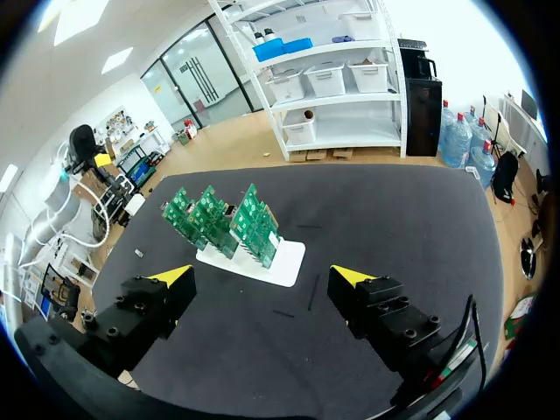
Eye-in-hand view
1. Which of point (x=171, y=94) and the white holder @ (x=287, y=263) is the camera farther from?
point (x=171, y=94)
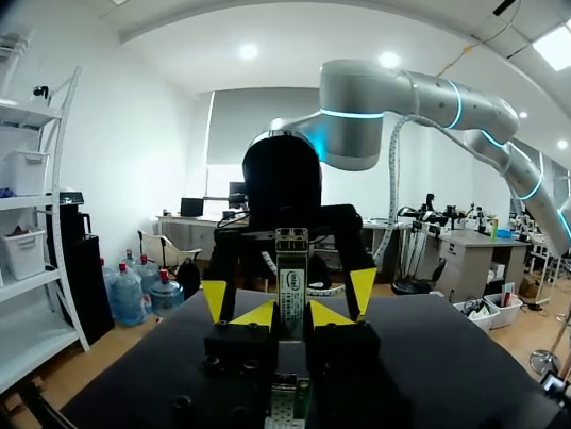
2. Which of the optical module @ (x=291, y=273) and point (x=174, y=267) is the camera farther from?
point (x=174, y=267)
